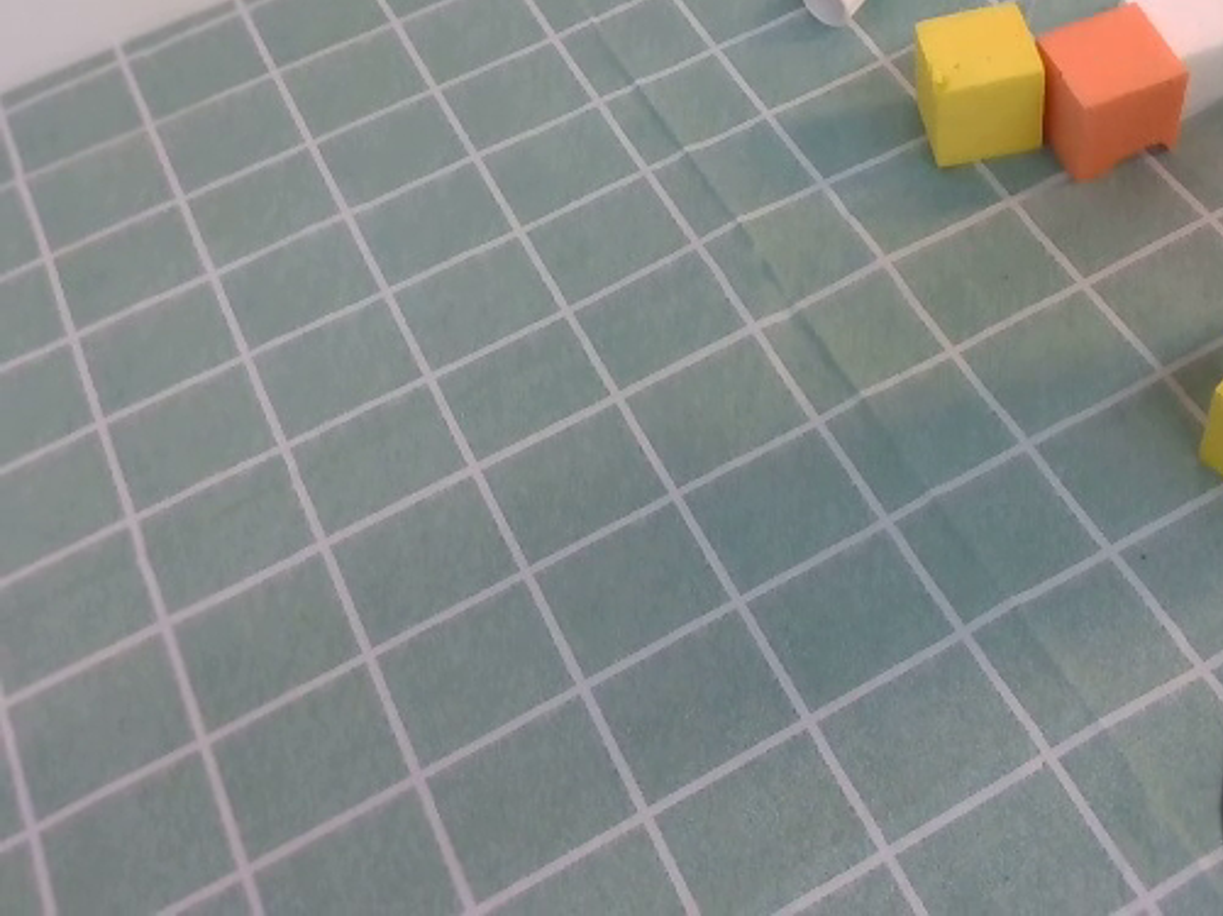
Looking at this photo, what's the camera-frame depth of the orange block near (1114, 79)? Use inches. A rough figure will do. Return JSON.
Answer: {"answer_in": 18}
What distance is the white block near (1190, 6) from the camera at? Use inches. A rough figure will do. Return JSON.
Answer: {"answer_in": 19}
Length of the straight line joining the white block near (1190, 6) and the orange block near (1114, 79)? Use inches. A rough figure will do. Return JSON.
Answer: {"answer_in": 2}
